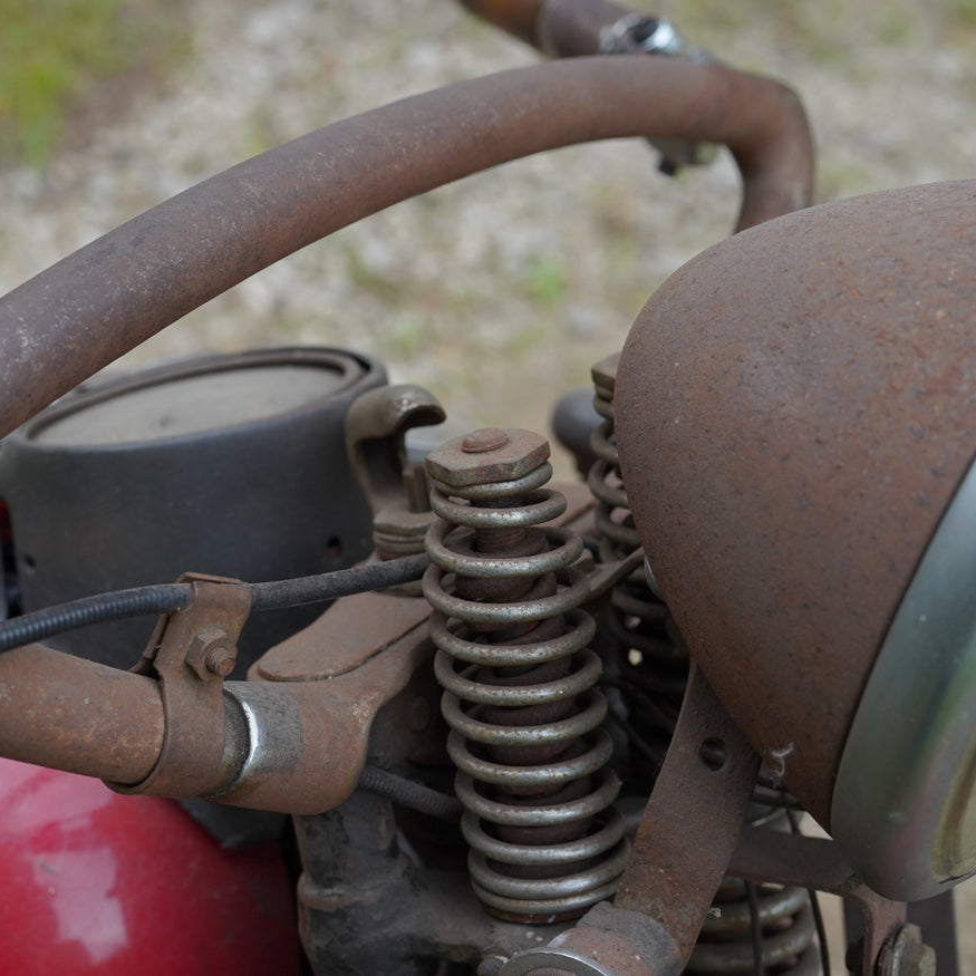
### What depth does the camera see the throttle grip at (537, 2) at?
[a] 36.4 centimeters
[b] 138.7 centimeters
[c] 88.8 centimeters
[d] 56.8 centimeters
[c]

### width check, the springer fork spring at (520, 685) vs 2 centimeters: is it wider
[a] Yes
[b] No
[a]

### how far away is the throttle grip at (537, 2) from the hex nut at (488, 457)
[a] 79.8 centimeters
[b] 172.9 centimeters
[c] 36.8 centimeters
[c]

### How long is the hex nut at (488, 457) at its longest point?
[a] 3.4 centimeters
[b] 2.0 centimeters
[a]

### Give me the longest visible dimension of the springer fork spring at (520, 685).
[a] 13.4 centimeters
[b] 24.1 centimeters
[a]

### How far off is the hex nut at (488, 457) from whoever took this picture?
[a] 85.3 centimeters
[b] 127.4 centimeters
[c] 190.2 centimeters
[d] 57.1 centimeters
[d]

